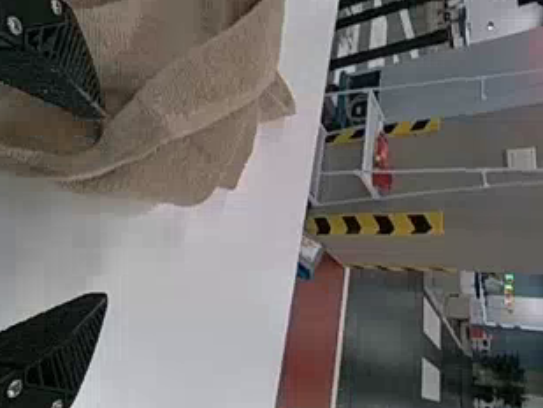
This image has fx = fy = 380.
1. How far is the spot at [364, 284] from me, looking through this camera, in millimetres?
3521 millimetres.
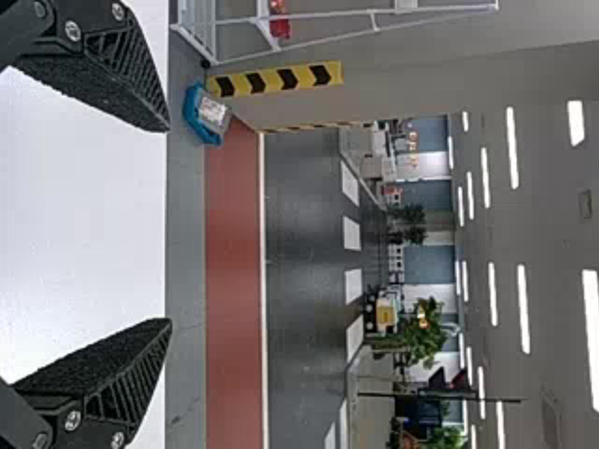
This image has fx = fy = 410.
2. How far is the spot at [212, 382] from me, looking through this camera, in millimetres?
2312 millimetres.
